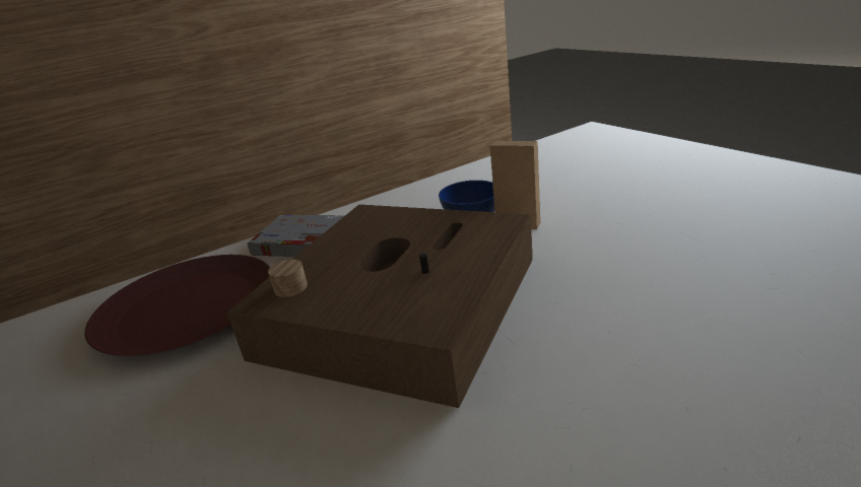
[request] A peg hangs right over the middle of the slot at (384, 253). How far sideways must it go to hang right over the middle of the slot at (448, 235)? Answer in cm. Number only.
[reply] 6.3
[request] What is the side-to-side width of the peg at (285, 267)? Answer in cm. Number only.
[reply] 2.8
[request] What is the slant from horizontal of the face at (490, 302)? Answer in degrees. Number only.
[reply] 90
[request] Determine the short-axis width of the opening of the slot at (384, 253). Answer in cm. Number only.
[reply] 3.5
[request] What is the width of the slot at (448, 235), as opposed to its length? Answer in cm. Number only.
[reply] 1.3
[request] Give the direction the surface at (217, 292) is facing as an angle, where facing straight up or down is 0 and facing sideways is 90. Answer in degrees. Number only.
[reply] 0
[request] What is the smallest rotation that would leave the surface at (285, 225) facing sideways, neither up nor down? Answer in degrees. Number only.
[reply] 90
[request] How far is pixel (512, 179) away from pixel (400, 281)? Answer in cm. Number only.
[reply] 21.1
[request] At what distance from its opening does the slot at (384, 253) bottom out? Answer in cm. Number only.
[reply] 2.6
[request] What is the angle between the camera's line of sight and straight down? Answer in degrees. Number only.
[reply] 63
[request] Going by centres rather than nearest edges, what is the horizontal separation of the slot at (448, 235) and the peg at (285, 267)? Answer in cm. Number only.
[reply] 15.1
